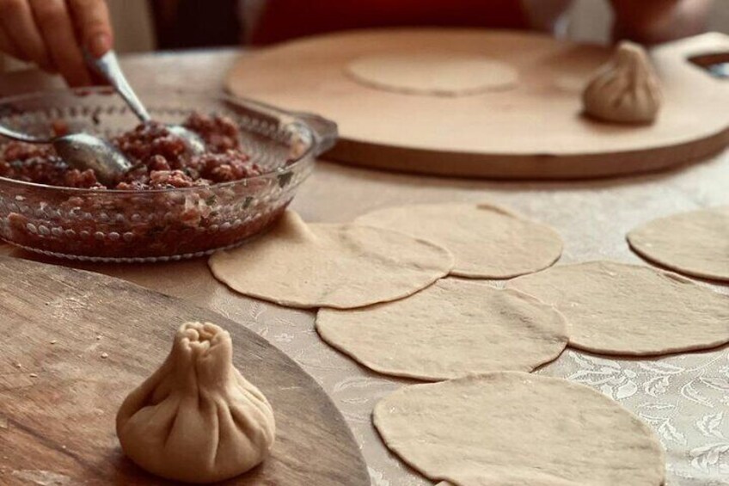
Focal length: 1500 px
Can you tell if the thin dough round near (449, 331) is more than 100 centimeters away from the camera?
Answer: no
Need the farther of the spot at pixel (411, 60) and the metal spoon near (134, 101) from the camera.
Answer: From the camera's viewpoint, the farther of the spot at pixel (411, 60) and the metal spoon near (134, 101) is the spot at pixel (411, 60).
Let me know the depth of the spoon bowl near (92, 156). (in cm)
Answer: The estimated depth of the spoon bowl near (92, 156) from the camera is 78.8 centimeters.
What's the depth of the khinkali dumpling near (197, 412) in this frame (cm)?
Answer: The khinkali dumpling near (197, 412) lies at roughly 60.3 centimeters from the camera.
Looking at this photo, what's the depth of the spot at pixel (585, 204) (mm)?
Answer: The distance between the lens and the spot at pixel (585, 204) is 880 millimeters.
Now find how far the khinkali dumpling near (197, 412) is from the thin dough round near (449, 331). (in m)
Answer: Measured point to point, the thin dough round near (449, 331) and the khinkali dumpling near (197, 412) are 0.159 meters apart.
